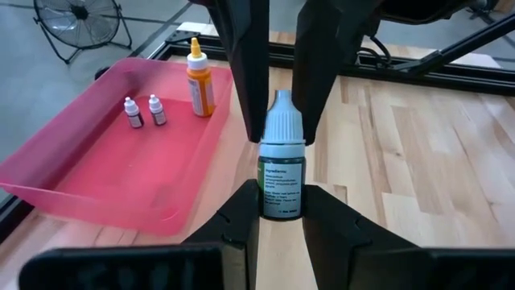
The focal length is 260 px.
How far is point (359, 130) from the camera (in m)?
0.414
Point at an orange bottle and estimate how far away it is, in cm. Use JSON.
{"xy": [198, 80], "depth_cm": 37.4}
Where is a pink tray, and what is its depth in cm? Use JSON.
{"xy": [105, 153], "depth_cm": 36.0}
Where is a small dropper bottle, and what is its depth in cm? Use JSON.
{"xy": [281, 161], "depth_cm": 9.4}
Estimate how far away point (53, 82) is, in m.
1.989
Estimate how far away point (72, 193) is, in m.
0.313
